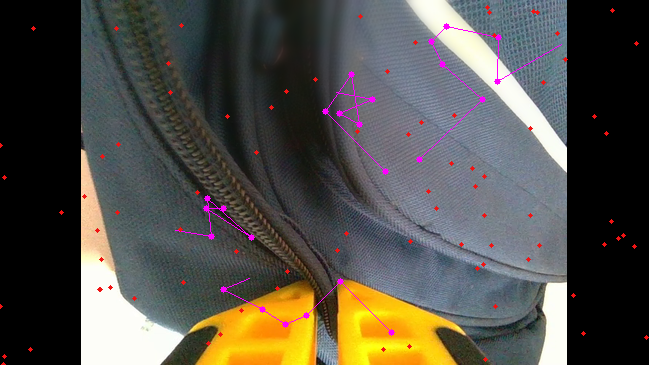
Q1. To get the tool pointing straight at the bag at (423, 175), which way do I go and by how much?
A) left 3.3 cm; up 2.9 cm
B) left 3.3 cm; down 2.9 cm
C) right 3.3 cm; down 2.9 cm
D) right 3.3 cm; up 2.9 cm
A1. D) right 3.3 cm; up 2.9 cm

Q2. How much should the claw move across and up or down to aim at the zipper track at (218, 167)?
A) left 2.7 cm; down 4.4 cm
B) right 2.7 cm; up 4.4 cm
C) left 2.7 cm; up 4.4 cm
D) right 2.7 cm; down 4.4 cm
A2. C) left 2.7 cm; up 4.4 cm

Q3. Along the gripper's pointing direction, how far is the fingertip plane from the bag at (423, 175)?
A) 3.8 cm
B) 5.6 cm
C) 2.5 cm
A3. C) 2.5 cm

